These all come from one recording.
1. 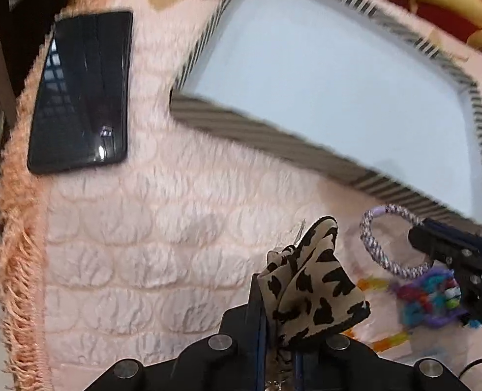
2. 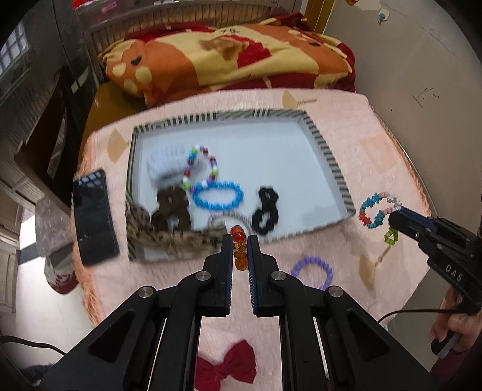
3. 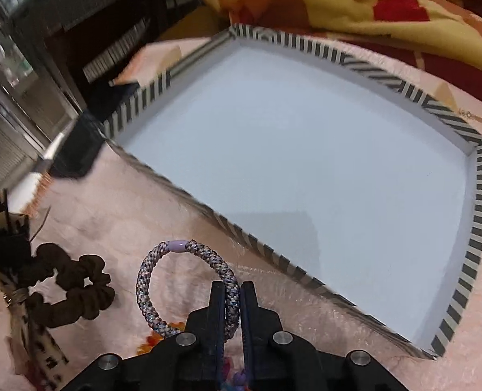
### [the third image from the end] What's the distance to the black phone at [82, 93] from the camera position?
19.7 cm

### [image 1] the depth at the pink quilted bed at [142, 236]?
18.3 cm

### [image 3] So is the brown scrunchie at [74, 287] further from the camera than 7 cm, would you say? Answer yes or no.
yes

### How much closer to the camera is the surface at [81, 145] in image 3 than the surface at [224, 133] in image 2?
6.9 cm

